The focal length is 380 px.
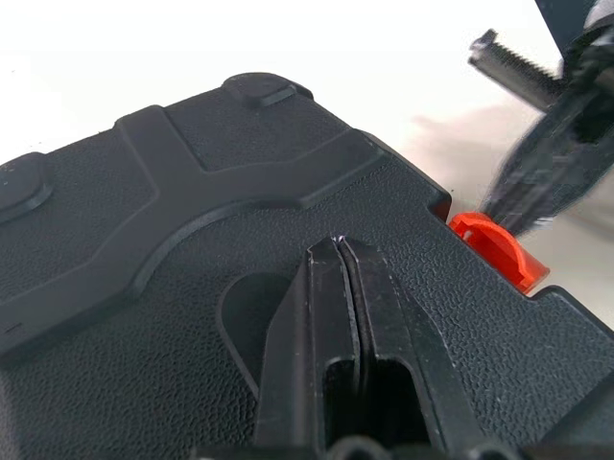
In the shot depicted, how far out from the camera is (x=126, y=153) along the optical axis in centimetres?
13.1

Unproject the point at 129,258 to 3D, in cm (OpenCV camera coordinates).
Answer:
(-4.8, 0.7, 10.4)

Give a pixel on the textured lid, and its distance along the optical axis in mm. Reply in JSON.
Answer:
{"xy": [191, 288], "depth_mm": 100}

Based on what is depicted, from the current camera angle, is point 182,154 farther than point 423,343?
Yes

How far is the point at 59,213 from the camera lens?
0.116 metres

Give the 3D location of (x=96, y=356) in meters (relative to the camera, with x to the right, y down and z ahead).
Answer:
(-0.050, 0.030, 0.090)

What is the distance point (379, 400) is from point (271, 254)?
0.182 feet

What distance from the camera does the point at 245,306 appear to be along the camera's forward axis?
0.096m

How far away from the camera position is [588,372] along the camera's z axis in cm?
8.6

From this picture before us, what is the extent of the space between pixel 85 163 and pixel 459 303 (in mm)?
126

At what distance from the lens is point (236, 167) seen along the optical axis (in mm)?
125

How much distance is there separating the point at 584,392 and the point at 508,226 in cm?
6.2

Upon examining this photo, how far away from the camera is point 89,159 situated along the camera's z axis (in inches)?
5.12

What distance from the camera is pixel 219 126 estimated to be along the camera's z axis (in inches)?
5.51

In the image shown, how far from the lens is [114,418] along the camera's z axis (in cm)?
8.1

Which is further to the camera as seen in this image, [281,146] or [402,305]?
[281,146]

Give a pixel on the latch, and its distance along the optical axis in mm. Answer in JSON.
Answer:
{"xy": [493, 246], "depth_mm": 111}

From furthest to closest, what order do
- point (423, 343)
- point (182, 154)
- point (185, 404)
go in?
point (182, 154)
point (185, 404)
point (423, 343)

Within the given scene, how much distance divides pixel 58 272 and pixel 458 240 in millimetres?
113
